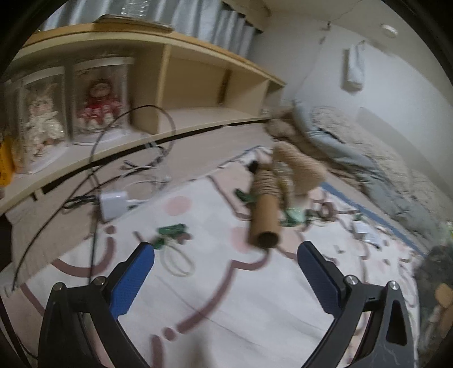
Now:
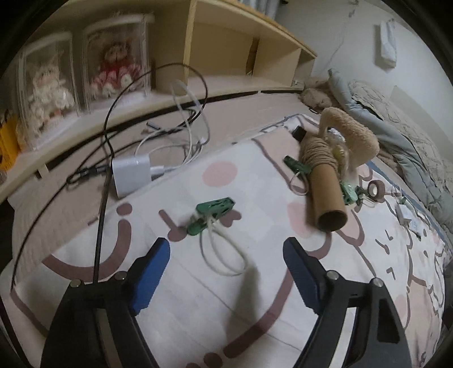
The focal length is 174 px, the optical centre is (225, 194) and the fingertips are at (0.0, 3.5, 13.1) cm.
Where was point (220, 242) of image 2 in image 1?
[175, 254]
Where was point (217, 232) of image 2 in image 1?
[173, 247]
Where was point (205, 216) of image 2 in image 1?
[165, 236]
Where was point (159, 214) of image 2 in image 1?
[134, 234]
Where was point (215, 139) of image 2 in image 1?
[179, 176]
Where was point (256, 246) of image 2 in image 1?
[202, 258]
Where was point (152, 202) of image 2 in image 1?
[129, 225]
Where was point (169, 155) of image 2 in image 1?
[142, 189]
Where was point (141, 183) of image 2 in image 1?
[121, 211]
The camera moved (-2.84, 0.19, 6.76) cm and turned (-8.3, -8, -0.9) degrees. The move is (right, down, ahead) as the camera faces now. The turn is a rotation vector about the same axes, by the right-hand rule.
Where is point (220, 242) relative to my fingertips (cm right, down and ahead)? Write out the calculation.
Same point in image 1: (175, 254)
Lens distortion: too large to triangulate
Estimated depth ~ 14.3 cm
Right of the camera ~ -0.4 cm
Down from the camera ~ 4.1 cm
Offset = (right, down, depth) - fingertips = (-0.4, 4.1, 14.3) - (0.0, 3.5, 13.1) = (-0.4, 0.6, 1.2) cm
Between the fingers? maybe
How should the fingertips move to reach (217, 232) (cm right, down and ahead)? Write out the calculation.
Same point in image 1: (173, 247)
Lens distortion: too large to triangulate
Estimated depth ~ 14.8 cm
Right of the camera = (x - centre x) * depth / focal length = (217 - 225) * 14.8 / 174 = -0.7 cm
Down from the camera = (y - centre y) * depth / focal length = (232 - 194) * 14.8 / 174 = 3.2 cm
Offset = (right, down, depth) - fingertips = (-0.7, 3.2, 14.8) - (0.0, 3.5, 13.1) = (-0.7, -0.3, 1.7) cm
Between the fingers? no
